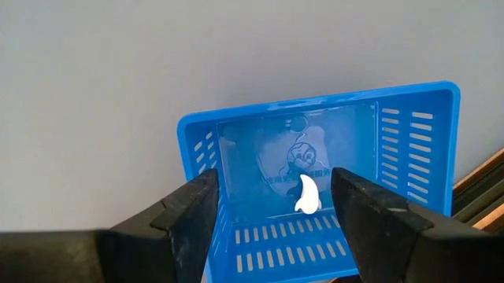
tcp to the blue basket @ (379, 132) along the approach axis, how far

9.0cm

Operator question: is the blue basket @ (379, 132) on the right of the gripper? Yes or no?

yes

